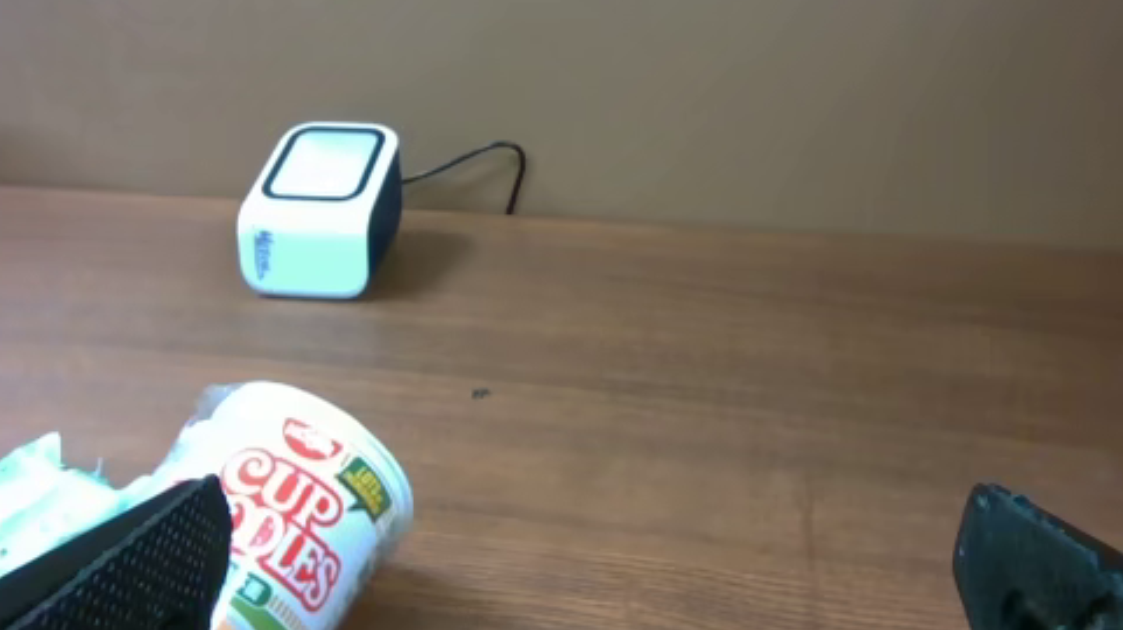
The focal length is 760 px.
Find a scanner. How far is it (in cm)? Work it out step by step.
Pixel: (323, 208)
Opposite edges: (239, 210), (400, 210)
Span in the image = 400 − 239 = 161 px
Physical span ≈ 10.6 cm
Depth = focal length × physical span / span in the image = 760 × 10.6 / 161 = 50.0 cm
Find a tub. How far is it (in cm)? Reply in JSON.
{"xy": [286, 509], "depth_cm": 24.1}
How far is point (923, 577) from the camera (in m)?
0.314
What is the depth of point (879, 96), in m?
0.571
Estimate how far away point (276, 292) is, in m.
0.512
